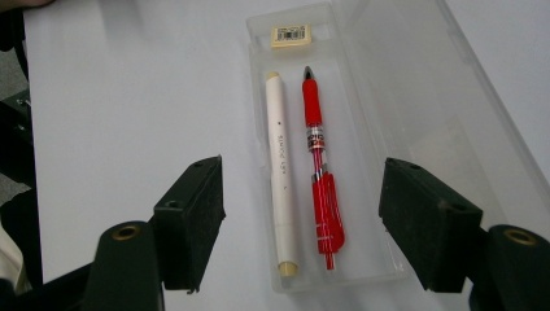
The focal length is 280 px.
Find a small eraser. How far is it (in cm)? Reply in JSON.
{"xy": [289, 35], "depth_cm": 22.9}
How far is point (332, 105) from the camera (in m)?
0.21
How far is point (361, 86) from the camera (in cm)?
21.6
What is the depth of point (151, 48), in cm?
27.0
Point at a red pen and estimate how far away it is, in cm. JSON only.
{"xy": [331, 237], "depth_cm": 16.4}
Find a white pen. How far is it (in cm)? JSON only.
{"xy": [282, 184], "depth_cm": 17.8}
